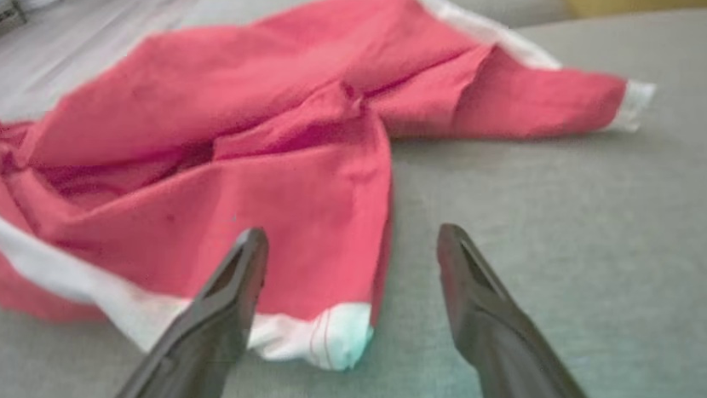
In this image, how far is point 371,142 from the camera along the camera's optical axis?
0.186m

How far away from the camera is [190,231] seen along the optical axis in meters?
0.157

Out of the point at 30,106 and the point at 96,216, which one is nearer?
the point at 96,216

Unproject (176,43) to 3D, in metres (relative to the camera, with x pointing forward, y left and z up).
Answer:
(0.200, 0.085, 0.075)

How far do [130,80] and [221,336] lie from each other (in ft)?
0.498

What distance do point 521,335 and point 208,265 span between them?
11.4cm

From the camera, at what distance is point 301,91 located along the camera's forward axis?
0.657ft

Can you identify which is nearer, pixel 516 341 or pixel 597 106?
pixel 516 341

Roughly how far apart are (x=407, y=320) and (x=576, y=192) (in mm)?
97

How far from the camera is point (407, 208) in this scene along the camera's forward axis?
189mm

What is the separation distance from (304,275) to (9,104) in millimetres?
1838

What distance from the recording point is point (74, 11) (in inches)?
96.89

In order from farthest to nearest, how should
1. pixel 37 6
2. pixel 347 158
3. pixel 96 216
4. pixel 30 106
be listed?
pixel 37 6
pixel 30 106
pixel 347 158
pixel 96 216

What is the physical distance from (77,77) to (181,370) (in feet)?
6.172

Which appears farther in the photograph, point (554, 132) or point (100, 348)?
point (554, 132)

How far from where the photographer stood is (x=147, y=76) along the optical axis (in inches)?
7.41

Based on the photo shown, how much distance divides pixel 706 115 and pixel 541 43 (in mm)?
135

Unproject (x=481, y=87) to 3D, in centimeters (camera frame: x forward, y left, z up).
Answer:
(22.1, -6.7, 5.8)

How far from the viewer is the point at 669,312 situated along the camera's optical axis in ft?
0.458

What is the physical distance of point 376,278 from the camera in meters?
0.162

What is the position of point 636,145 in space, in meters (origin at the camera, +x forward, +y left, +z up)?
(0.203, -0.136, 0.026)

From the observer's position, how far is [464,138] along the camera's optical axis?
223mm

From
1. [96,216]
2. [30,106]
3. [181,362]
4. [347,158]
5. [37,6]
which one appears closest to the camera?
[181,362]
